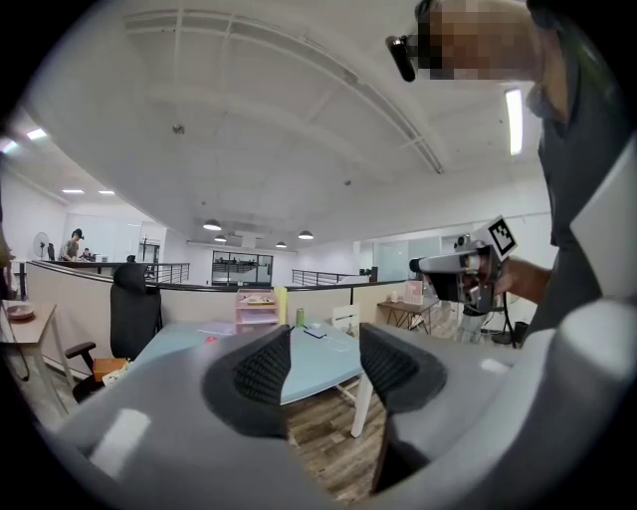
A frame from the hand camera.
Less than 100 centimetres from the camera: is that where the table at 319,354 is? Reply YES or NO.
YES
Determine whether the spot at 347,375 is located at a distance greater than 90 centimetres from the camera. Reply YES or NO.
NO
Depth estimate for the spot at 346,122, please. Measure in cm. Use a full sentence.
The camera sees the spot at 346,122 at a depth of 208.5 centimetres.
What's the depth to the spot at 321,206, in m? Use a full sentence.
The z-distance from the camera to the spot at 321,206 is 5.541 metres.
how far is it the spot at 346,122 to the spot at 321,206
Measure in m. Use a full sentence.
In the real scene, the spot at 346,122 and the spot at 321,206 are separated by 3.518 metres, point to point.
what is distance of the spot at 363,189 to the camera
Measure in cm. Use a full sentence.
The camera is separated from the spot at 363,189 by 440.1 centimetres.
